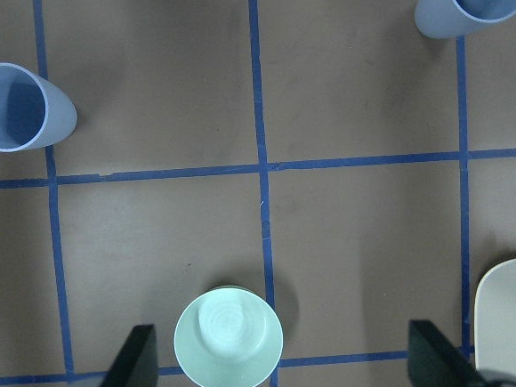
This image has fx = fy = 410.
Right or left: which way to slide the gripper toward the cup at pixel x=14, y=111?
(a) left (b) right
(a)
Along the tool's pointing axis, how far past the tip is the cup at pixel x=14, y=111?
(a) 13.7 centimeters (b) 29.8 centimeters
(b)
